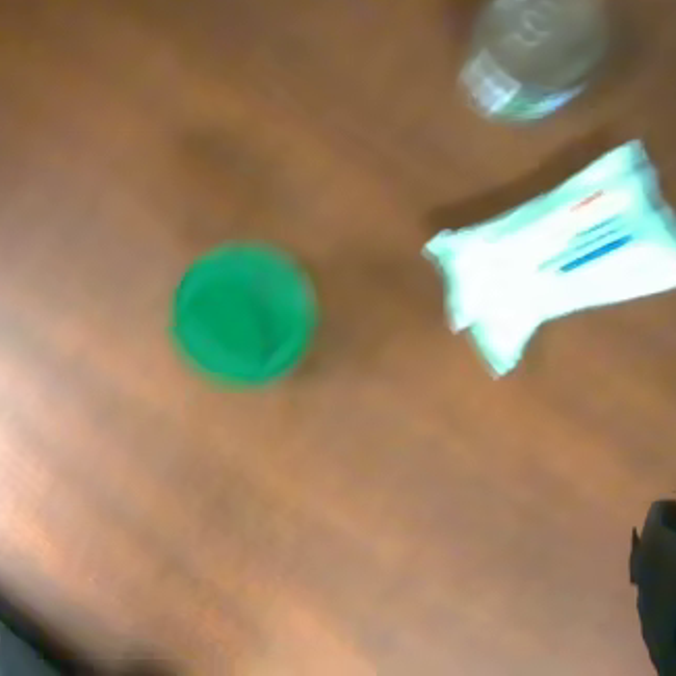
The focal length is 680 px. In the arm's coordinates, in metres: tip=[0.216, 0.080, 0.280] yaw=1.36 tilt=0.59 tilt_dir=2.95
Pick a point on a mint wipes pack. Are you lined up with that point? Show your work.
Mint wipes pack: pixel (589, 248)
Where the gripper would land: (314, 431)
Gap right in the image ≈ 0.148 m
Gap up in the image ≈ 0.100 m
Image right, in the arm's axes = (cos(yaw), sin(yaw)) = (cos(1.36), sin(1.36)) = (0.209, 0.978)
Image up, in the arm's axes = (-sin(yaw), cos(yaw)) = (-0.978, 0.209)
Move = gap right × image right + gap up × image up = 0.148 × (0.209, 0.978) + 0.100 × (-0.978, 0.209) = (-0.067, 0.166) m
New position = tip + move = (0.216, 0.080) + (-0.067, 0.166) = (0.149, 0.246) m
Distance to move = √((-0.067)² + 0.166²) = 0.179 m
Lined up (within 0.02 m)? 0.179 ≥ 0.02, so no
